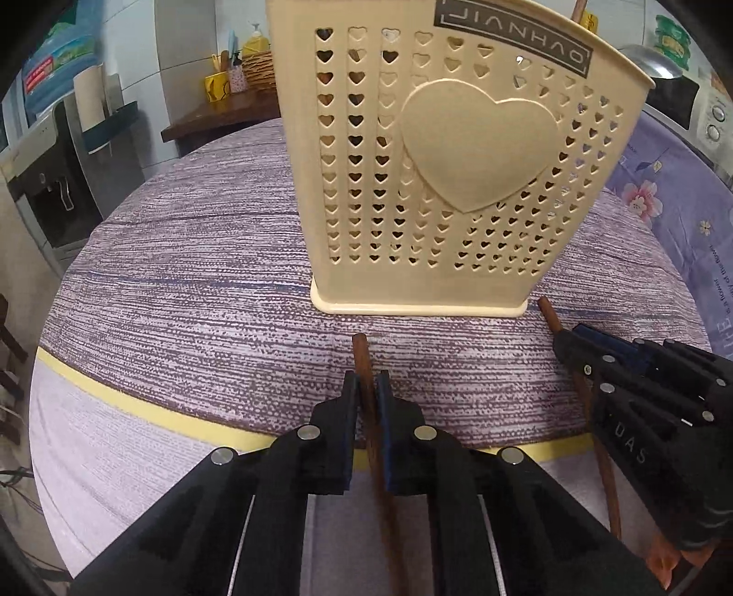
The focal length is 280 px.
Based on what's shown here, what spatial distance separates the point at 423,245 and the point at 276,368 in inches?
3.60

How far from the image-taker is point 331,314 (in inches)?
6.08

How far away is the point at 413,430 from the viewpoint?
80 mm

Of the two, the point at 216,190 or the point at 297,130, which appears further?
the point at 216,190

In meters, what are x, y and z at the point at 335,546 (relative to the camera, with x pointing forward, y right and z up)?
(0.084, -0.013, -0.098)

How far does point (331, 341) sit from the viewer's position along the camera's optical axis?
0.472 ft

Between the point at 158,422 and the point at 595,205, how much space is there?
0.489 metres

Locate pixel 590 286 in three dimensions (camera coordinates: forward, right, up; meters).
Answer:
(0.178, 0.184, 0.017)

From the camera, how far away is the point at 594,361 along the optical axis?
0.100 metres

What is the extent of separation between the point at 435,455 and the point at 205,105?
1.048 meters

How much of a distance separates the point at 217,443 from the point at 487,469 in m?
0.115

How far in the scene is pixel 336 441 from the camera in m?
0.078

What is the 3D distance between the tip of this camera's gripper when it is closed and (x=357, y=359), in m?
0.012

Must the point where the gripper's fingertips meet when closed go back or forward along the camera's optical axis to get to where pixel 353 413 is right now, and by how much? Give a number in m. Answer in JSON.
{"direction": "back", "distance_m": 0.039}

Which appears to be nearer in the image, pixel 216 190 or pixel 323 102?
pixel 323 102

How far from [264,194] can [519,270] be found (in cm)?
21.6

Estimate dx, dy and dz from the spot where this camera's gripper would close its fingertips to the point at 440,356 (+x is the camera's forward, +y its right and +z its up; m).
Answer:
(0.010, 0.038, 0.010)

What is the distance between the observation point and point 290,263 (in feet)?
0.579

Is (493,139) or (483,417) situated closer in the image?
(493,139)

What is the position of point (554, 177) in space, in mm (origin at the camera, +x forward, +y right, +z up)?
(82, 72, 50)

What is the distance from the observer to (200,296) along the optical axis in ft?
0.520

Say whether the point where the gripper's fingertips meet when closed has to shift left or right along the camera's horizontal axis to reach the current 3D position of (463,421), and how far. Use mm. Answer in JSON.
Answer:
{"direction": "right", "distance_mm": 46}

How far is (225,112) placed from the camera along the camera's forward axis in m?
0.501

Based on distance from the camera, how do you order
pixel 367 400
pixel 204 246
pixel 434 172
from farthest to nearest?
pixel 204 246, pixel 367 400, pixel 434 172

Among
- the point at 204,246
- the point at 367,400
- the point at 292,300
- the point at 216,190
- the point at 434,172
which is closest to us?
the point at 434,172

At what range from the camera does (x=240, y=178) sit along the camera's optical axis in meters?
0.249
